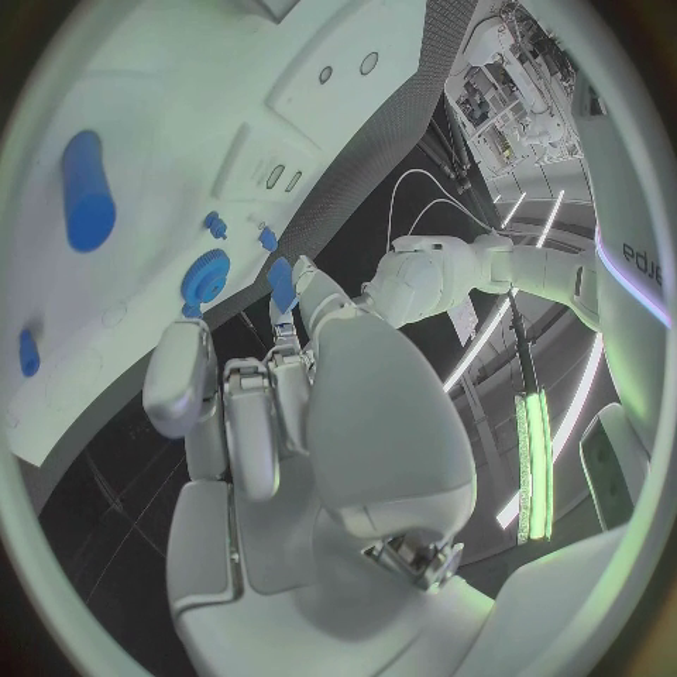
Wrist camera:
**is the spot at pixel (330, 134) nearer to camera compared to the spot at pixel (223, 145)
a) No b) Yes**
a

**Compute the depth of the spot at pixel (288, 169) in camera coordinates.
a) 7.7 centimetres b) 16.0 centimetres c) 3.7 centimetres d) 1.8 centimetres**
b

**Compute the norm of the vector from the spot at pixel (330, 134) to the spot at pixel (433, 154).
a) 32.5 centimetres b) 58.5 centimetres c) 18.1 centimetres d) 105.3 centimetres**
b

